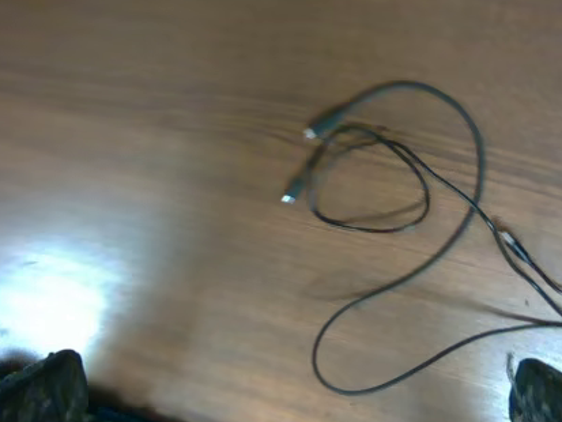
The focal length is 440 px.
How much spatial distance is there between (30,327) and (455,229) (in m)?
0.486

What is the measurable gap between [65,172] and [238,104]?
0.212 m

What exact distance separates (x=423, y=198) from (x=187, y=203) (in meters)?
0.231

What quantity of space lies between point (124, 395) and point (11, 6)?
0.441 metres

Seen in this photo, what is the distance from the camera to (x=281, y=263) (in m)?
0.432

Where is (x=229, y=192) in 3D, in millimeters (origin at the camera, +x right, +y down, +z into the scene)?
(-50, -18, 438)

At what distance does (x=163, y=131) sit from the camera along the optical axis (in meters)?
0.450

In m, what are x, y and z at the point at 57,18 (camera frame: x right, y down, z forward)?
(-0.232, -0.201, 0.470)

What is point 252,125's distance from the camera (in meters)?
0.424

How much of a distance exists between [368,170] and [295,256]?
0.107m

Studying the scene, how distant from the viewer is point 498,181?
1.205 feet

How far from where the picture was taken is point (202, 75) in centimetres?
43.2

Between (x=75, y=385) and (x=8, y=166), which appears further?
(x=8, y=166)

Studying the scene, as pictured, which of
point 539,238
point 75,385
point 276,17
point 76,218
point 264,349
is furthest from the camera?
point 76,218

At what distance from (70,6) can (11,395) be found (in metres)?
0.489

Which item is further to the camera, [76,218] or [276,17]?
[76,218]

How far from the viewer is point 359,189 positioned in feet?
1.317

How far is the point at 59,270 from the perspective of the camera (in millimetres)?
507

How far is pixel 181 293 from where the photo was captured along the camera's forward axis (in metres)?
0.466

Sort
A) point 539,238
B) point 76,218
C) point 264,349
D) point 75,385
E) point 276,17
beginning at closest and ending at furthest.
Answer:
1. point 75,385
2. point 539,238
3. point 276,17
4. point 264,349
5. point 76,218

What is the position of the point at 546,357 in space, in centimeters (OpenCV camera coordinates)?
(23.3, 12.8, 37.2)

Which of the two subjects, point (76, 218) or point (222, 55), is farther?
point (76, 218)

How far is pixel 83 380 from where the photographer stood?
9.5cm
